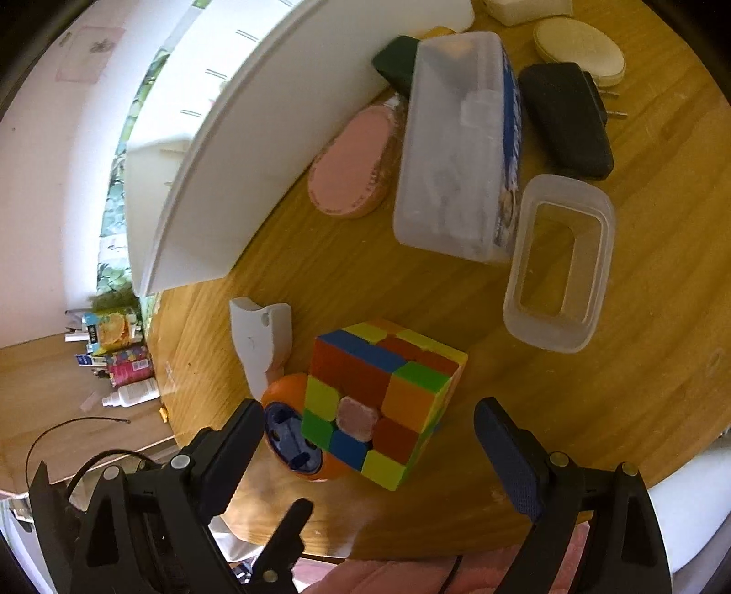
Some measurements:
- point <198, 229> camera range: 14.5 cm
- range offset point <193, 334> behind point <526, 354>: 16.8 cm
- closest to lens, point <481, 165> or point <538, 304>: point <481, 165>
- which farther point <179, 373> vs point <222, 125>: point <179, 373>
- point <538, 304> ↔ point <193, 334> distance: 33.9 cm
